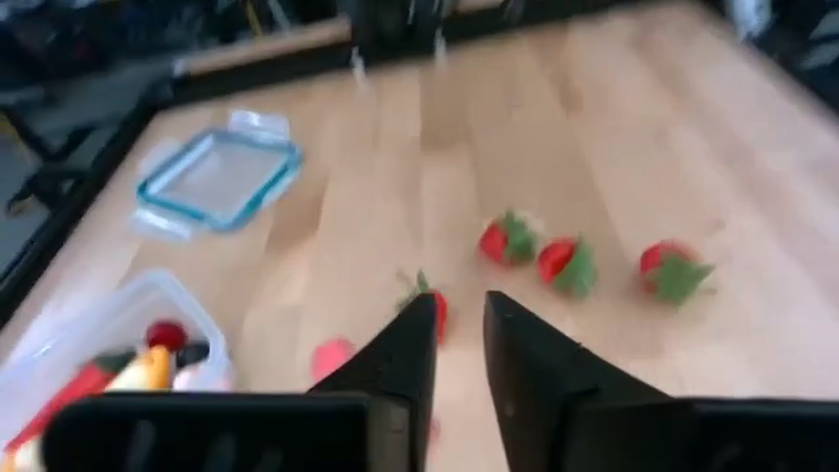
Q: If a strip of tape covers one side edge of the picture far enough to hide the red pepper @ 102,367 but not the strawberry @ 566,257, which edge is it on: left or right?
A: left
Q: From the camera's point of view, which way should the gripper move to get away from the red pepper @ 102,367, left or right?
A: right
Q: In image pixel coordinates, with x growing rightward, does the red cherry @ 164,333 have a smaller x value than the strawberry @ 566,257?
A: yes
